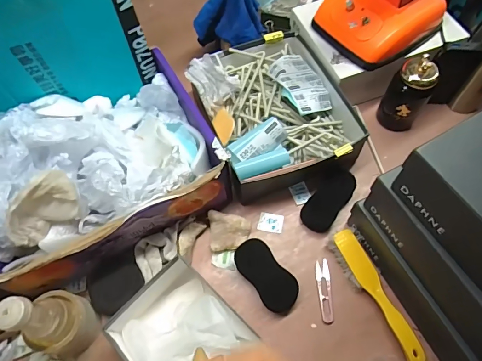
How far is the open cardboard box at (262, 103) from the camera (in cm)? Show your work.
Edge pixels: (251, 42), (309, 179)
Real size ≈ 30.0 cm
Size in pixels = √((309 - 251)² + (179 - 42)²) = 149 px
Focal length ≈ 350 px
Depth = focal length × real size / size in pixels = 350 × 30.0 / 149 = 70.5 cm
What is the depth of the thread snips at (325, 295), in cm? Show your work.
Edge pixels: (322, 259), (327, 324)
Real size ≈ 11.2 cm
Size in pixels = √((327 - 322)² + (324 - 259)²) = 65 px
Depth = focal length × real size / size in pixels = 350 × 11.2 / 65 = 60.3 cm
